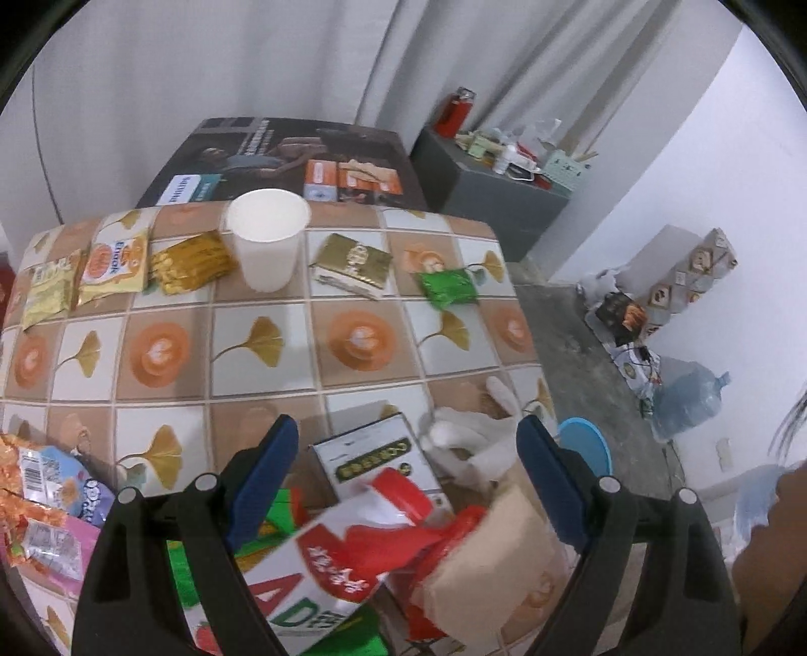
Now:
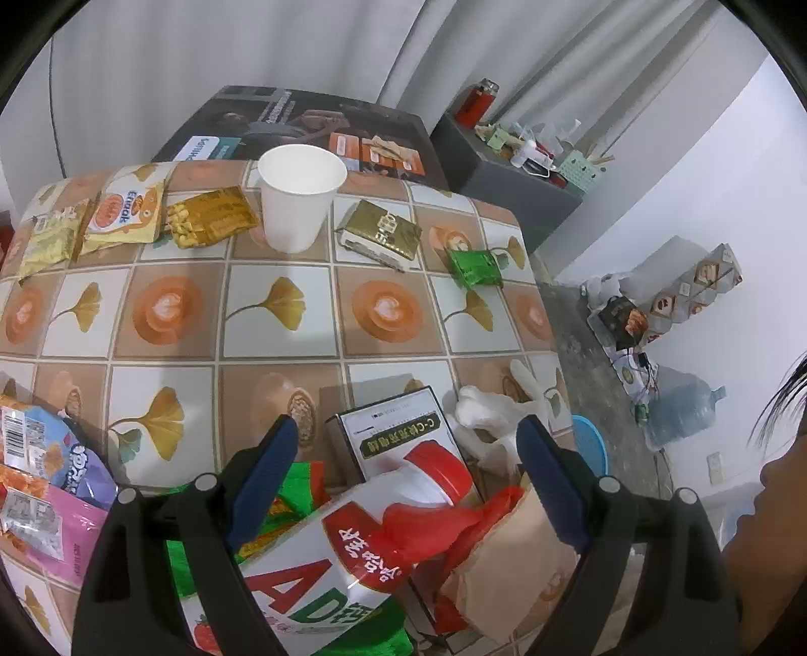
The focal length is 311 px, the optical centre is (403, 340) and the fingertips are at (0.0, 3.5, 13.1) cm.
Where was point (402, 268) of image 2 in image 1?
[375, 297]
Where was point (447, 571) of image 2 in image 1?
[413, 584]
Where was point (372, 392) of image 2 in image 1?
[350, 420]
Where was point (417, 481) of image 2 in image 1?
[378, 504]
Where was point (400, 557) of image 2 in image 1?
[362, 572]
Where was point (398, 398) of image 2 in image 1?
[370, 426]
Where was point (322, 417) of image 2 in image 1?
[303, 445]
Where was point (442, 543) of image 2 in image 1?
[400, 560]
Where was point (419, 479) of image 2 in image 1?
[380, 503]
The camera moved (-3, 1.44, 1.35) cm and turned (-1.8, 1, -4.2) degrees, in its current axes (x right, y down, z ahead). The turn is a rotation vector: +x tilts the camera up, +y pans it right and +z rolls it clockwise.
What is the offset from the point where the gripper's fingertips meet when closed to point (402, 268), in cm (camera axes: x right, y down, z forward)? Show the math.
Match in image 1: (375, 297)
Lens distortion: small
Corrected for the turn = (375, 297) rotated by (1.8, -1, 4.2) degrees = (373, 285)
Parallax in x = 373 - 402 = -29 px
Pixels from centre = 373 - 403 = -30 px
Depth = (focal length × move right - pixels from centre × move ahead) / parallax = (311 × (-3) - (-30) × 1.35) / (-29) = (-933 - (-40.5)) / (-29) = -892.5 / (-29) = 30.8 cm
Right of the camera ≈ -0.1 cm
Down from the camera ≈ -7.3 cm
From the fingertips = (right, down, depth) - fingertips = (-0.1, -7.3, 30.8) - (0.0, 3.5, 13.1) = (-0.1, -10.8, 17.7) cm
Between the fingers? no
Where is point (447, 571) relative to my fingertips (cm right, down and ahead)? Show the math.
Match in image 1: (413, 584)
Lens distortion: too large to triangulate
Estimated depth ≈ 13.5 cm
Right of the camera ≈ 2.4 cm
Down from the camera ≈ 12.7 cm
From the fingertips = (right, down, depth) - fingertips = (2.4, 12.7, 13.5) - (0.0, 3.5, 13.1) = (2.4, 9.2, 0.4) cm
Between the fingers? no
